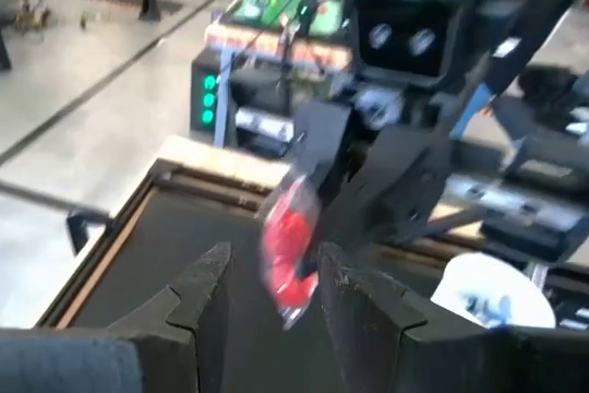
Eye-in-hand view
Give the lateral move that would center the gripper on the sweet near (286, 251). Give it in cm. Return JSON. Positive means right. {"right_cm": 0.4}
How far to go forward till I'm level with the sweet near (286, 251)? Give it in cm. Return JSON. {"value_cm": 2.2}
